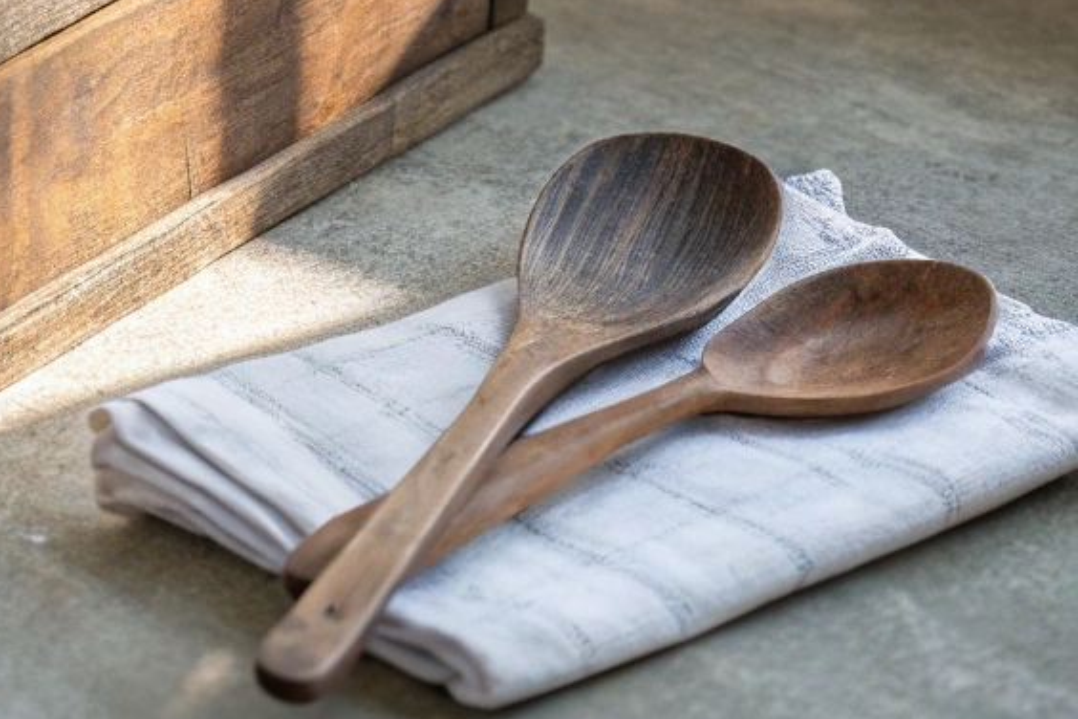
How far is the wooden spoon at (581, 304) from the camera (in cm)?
140.9
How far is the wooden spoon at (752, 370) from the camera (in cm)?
139.1
